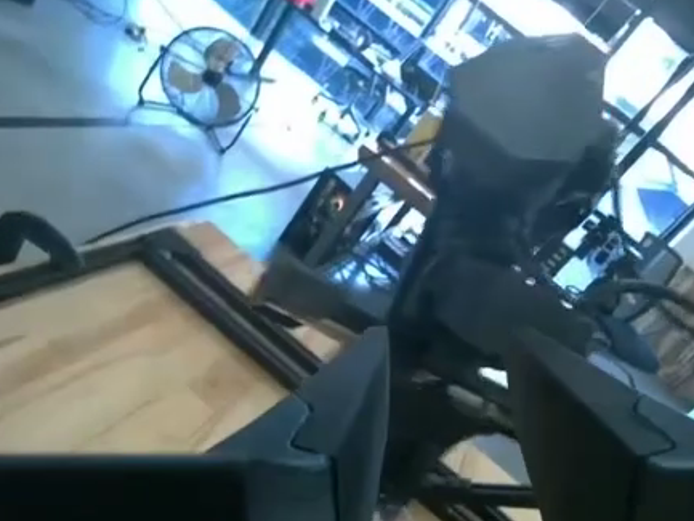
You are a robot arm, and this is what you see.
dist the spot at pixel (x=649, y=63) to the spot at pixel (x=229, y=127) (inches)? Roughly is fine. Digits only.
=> 122
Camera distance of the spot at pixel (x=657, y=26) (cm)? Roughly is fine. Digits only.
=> 362
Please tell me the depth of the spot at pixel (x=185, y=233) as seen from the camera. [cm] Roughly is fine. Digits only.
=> 82
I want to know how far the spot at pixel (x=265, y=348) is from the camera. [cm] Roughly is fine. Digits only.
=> 72
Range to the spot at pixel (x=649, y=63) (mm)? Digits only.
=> 3659
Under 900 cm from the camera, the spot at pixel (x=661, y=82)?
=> Yes.
